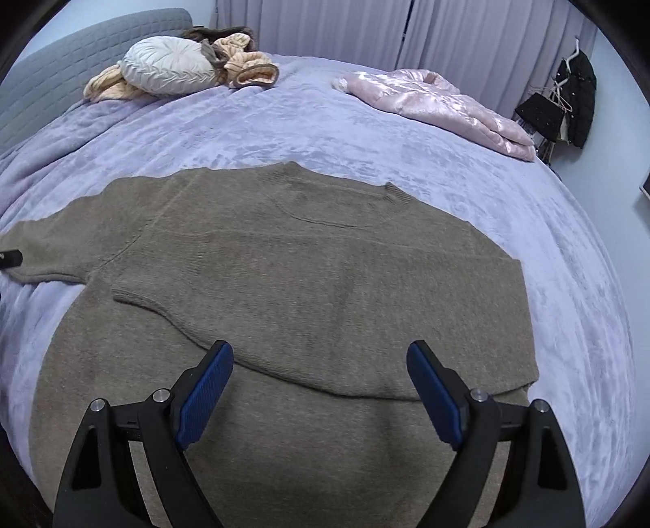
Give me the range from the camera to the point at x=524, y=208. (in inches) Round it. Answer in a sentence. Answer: The depth is 13 inches.
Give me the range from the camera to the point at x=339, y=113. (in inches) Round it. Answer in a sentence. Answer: The depth is 17 inches.
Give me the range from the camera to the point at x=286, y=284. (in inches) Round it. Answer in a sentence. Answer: The depth is 7 inches.
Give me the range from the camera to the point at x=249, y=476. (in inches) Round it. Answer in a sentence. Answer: The depth is 4 inches.
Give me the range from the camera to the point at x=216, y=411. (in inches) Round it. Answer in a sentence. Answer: The depth is 5 inches.
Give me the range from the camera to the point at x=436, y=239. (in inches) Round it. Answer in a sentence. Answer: The depth is 9 inches.
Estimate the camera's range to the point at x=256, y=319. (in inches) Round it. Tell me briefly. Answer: Depth: 7 inches.
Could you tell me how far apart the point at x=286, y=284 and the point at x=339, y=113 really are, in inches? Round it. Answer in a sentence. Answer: The distance is about 16 inches.
